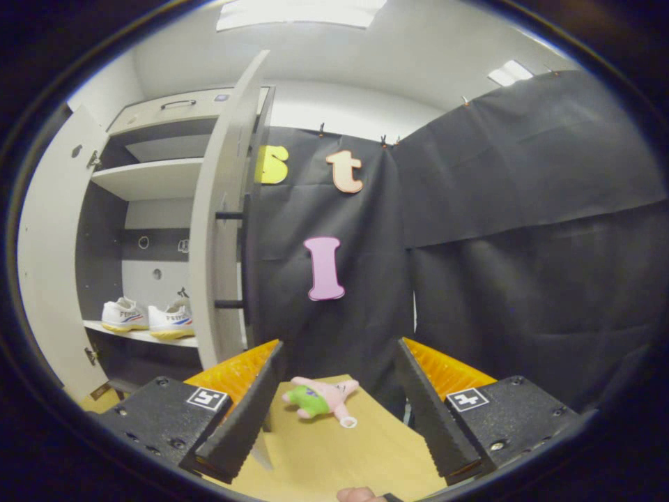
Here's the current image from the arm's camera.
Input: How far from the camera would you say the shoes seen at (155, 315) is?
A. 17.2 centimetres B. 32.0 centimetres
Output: B. 32.0 centimetres
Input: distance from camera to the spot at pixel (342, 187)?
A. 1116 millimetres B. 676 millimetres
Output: A. 1116 millimetres
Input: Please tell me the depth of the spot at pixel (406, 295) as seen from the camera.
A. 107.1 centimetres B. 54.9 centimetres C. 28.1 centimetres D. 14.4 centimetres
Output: A. 107.1 centimetres
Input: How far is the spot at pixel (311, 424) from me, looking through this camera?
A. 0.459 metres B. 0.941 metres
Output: A. 0.459 metres
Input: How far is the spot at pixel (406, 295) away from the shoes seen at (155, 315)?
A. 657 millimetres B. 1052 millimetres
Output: B. 1052 millimetres
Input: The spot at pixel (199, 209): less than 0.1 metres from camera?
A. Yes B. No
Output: B. No
